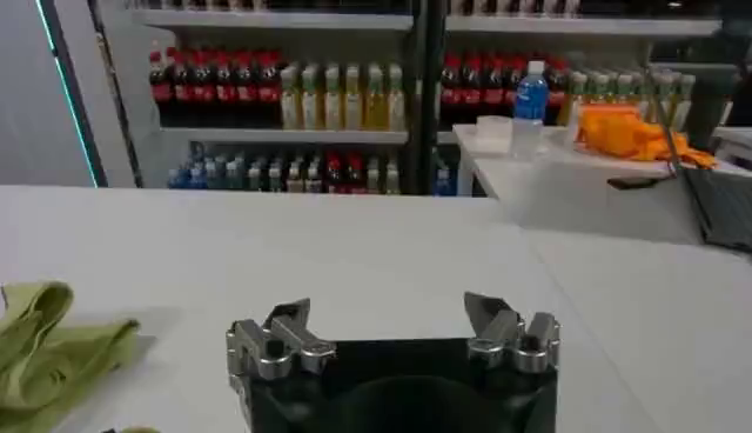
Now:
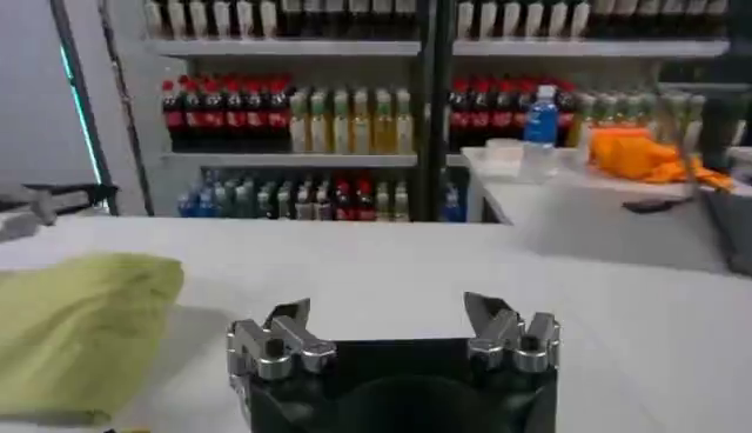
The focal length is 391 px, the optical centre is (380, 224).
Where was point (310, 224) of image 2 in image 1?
[301, 197]
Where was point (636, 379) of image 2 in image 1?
[609, 341]
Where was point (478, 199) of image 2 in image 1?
[469, 175]
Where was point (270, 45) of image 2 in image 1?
[260, 16]
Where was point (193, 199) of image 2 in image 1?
[183, 174]
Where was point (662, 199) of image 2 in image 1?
[646, 176]
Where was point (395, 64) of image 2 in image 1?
[387, 38]
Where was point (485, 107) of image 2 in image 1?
[477, 84]
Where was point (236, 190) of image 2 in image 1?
[227, 165]
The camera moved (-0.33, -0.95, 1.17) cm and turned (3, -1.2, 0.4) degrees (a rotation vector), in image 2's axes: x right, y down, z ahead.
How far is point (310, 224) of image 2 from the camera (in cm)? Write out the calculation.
Match in image 1: (301, 197)
Lens distortion: small
With the camera's turn undone = (301, 197) rotated by (-3, 1.2, -0.4) degrees = (310, 218)
Disparity in y = 218 - 224 = -6 px, too small to triangulate
Depth by eye ~ 65.0 cm
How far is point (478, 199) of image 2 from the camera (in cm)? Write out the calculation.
Match in image 1: (469, 175)
Lens distortion: small
With the camera's turn undone = (469, 175) rotated by (-3, 1.2, -0.4) degrees = (477, 195)
Disparity in y = 195 - 199 = -4 px, too small to triangulate
Depth by eye ~ 120.2 cm
